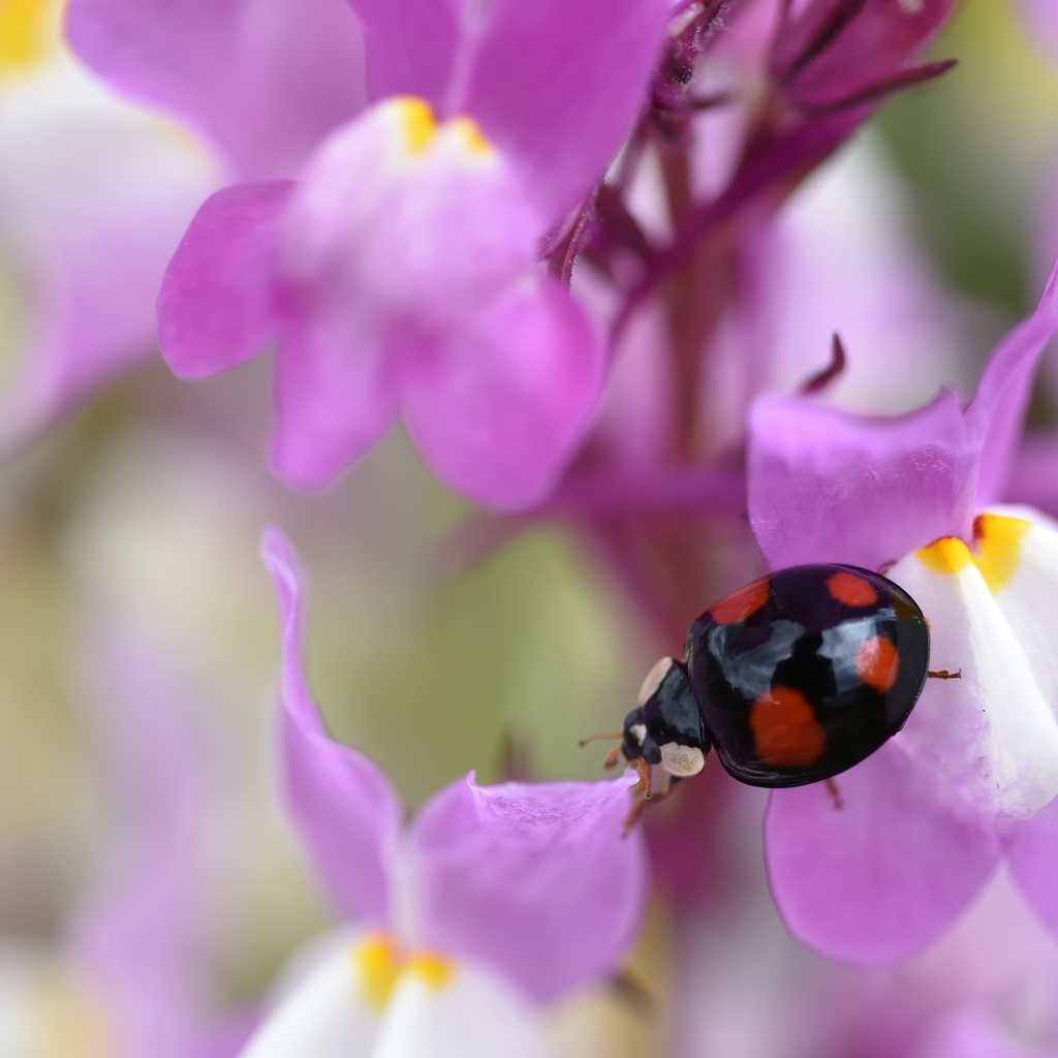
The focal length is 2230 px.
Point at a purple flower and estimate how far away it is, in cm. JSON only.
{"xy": [445, 889], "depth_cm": 4.6}
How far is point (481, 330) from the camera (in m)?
0.040
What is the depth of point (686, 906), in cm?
5.8
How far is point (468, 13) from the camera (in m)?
0.040
